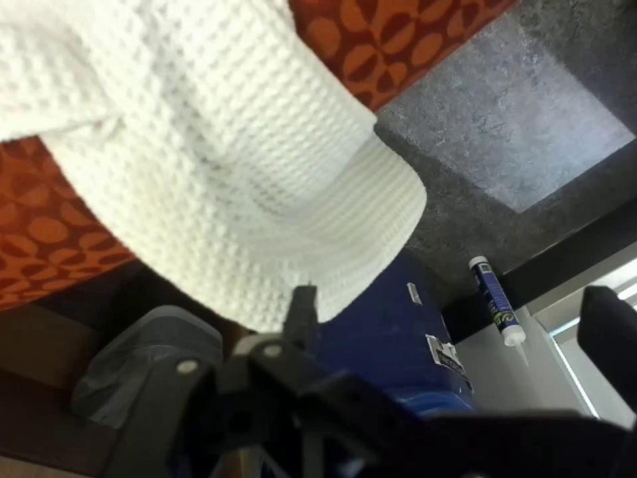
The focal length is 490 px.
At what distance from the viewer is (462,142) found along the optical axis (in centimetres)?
132.2

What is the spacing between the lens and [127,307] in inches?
56.15

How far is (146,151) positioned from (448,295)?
5.534ft

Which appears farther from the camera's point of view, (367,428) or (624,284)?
(624,284)

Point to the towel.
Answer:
(212, 166)

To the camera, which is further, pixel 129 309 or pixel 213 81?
pixel 129 309

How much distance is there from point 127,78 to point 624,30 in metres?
1.38

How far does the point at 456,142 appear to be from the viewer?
1321 millimetres

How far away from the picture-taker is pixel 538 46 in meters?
1.16

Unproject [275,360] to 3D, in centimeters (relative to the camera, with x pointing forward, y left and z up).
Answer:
(11.3, 1.0, -2.8)

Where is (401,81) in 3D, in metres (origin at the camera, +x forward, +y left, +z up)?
(0.169, -0.029, 0.055)

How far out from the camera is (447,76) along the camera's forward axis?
3.911 feet

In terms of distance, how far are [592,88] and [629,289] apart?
649mm

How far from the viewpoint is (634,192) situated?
4.853ft

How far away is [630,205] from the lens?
4.836ft

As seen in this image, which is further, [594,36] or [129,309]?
[129,309]

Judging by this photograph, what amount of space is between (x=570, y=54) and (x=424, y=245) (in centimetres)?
68.8

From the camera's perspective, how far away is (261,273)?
17.2 cm
